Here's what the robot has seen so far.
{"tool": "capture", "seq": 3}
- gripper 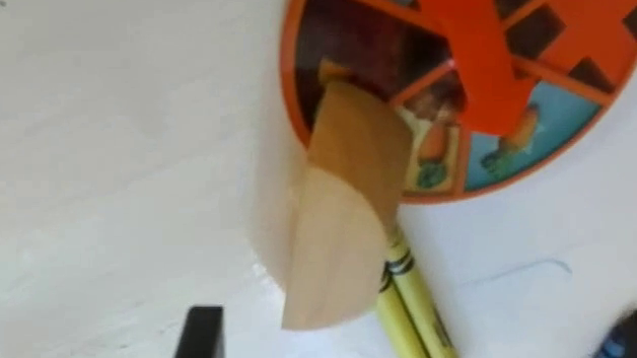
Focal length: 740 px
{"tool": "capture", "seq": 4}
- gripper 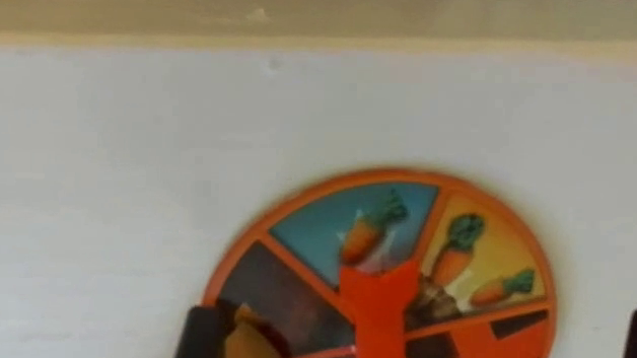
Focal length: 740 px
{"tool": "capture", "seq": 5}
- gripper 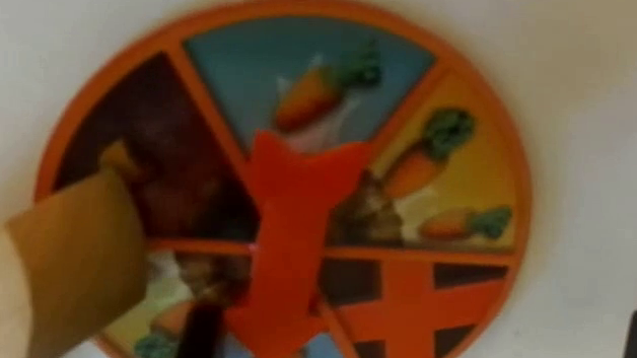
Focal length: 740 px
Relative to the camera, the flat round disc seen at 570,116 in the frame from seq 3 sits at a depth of 21.3 cm.
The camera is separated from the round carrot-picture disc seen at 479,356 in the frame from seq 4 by 20.6 cm.
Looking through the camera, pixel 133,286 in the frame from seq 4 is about 18.4 cm away.
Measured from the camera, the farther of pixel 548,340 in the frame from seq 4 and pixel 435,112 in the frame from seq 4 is pixel 548,340 in the frame from seq 4.
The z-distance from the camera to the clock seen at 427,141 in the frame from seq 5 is 14.2 cm.
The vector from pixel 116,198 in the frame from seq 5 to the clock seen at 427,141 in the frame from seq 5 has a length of 5.9 cm.
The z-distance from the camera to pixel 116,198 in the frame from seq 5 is 13.7 cm.
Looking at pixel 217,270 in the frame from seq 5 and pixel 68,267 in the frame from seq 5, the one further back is pixel 217,270 in the frame from seq 5.
